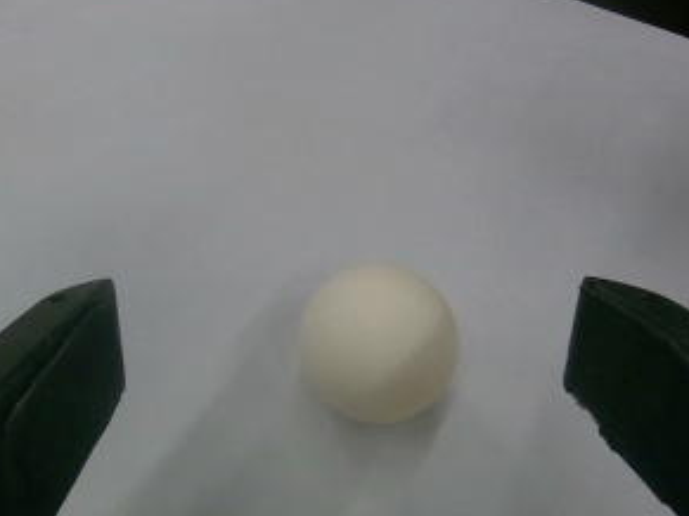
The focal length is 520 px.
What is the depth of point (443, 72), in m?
0.26
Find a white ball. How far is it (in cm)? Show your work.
Pixel: (380, 332)
Edges: (301, 344), (458, 344)
Apparent span = 458 − 301 = 157 px
Actual span ≈ 3.8 cm
Distance from the camera = focal length × actual span ÷ apparent span = 520 × 3.8 ÷ 157 = 12.6 cm
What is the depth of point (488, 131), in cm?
23.4
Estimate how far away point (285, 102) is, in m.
0.23
